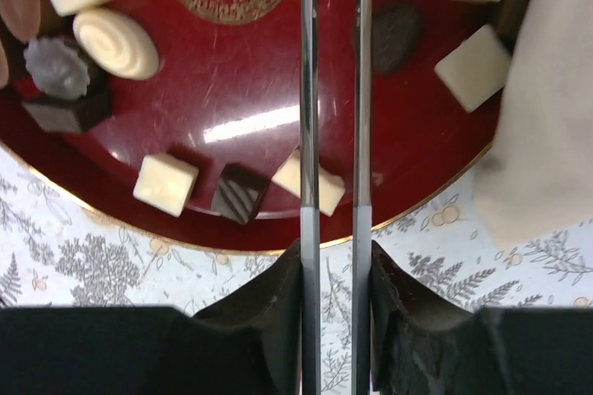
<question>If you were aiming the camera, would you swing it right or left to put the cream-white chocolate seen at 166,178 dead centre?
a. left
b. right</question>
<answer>a</answer>
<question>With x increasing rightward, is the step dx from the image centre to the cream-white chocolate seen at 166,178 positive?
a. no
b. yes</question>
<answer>a</answer>
